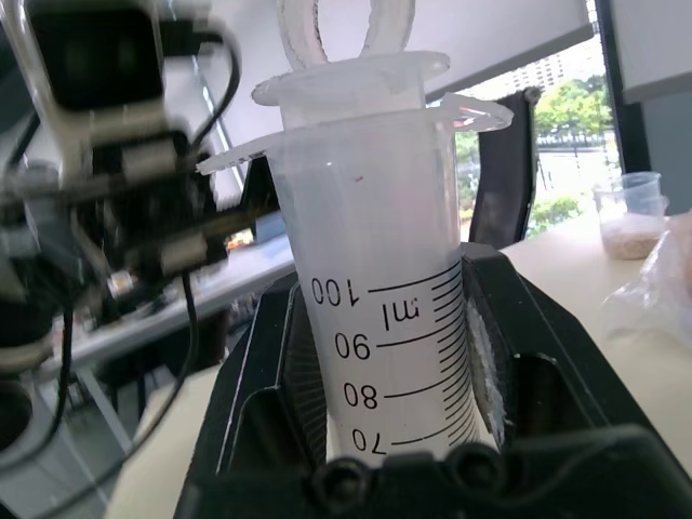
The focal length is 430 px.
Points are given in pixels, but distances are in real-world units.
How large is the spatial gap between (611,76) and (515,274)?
98.8 centimetres

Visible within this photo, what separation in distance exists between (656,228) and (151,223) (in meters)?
0.511

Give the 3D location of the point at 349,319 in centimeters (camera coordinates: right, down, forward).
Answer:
(0.2, 1.1, 7.5)

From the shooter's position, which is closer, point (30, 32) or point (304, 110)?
point (304, 110)

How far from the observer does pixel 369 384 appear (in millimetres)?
79

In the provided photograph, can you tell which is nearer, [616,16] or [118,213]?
[118,213]

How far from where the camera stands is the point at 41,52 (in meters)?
0.137

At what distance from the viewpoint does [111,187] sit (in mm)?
150

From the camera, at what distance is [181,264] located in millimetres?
164

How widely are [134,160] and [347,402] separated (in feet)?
0.403

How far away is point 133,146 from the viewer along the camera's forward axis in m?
0.157

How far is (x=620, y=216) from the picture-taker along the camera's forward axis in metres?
0.487

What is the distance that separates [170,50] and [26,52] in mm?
47

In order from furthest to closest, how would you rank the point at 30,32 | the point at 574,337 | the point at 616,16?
the point at 616,16 > the point at 30,32 > the point at 574,337

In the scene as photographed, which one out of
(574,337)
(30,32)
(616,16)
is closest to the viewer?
(574,337)

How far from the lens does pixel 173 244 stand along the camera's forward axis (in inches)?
6.22

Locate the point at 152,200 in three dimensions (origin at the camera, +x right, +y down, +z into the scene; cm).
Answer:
(-6.8, -2.1, 15.4)

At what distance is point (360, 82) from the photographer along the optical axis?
0.070 meters

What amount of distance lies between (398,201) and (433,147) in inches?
0.44

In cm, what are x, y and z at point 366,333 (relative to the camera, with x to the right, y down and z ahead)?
(0.4, 1.3, 7.5)

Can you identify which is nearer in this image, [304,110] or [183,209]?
[304,110]

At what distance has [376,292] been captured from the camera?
0.240 ft

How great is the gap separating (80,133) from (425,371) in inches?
5.99
